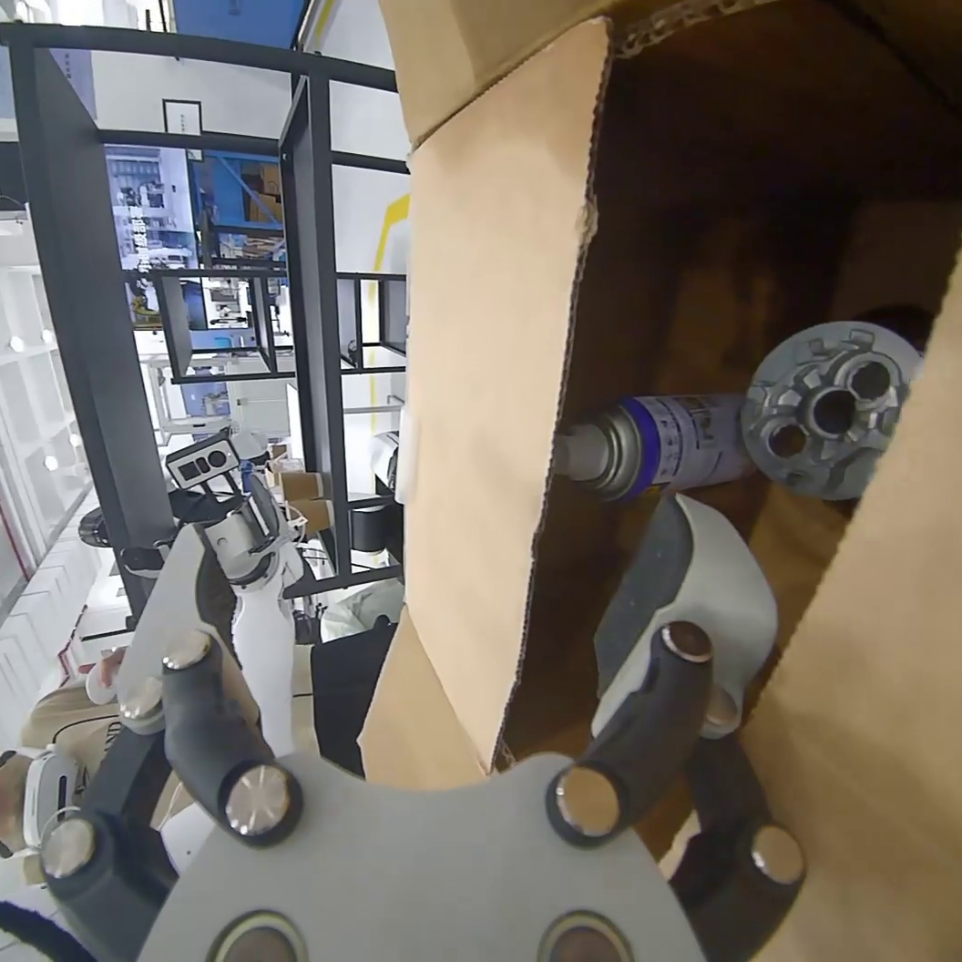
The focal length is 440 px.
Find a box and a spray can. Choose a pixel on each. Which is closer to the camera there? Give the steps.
Box: at (742, 141), depth ≈ 12.0 cm
Spray can: at (681, 442), depth ≈ 16.5 cm
Depths: 12.0 < 16.5
Answer: box
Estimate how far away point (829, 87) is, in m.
0.086
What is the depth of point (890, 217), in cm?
14.8
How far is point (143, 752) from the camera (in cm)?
7.3
